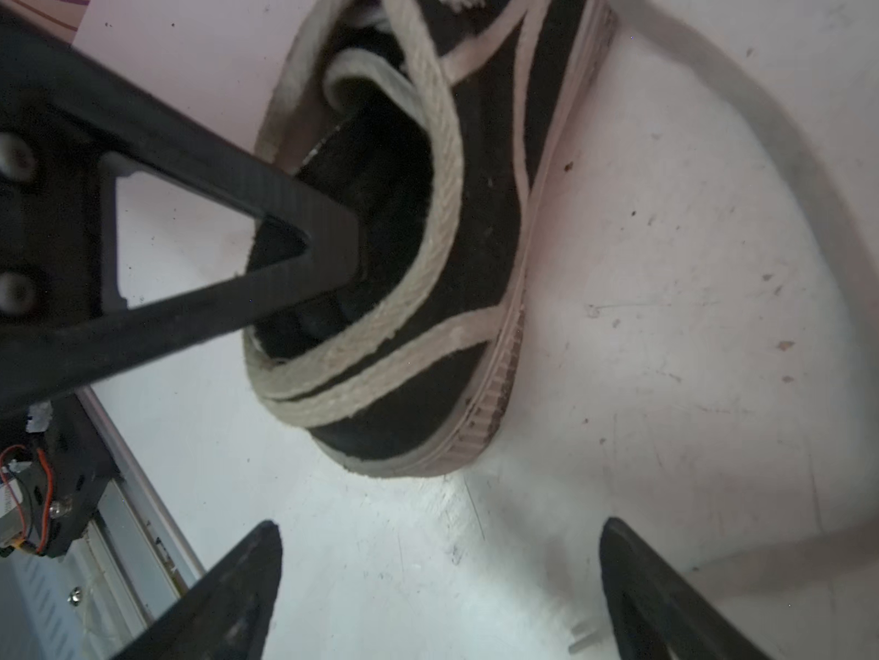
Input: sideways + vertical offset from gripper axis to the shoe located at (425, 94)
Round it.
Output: Move the gripper 0.01 m left and 0.09 m up.
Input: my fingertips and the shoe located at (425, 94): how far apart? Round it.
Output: The shoe located at (425, 94) is 0.10 m away.
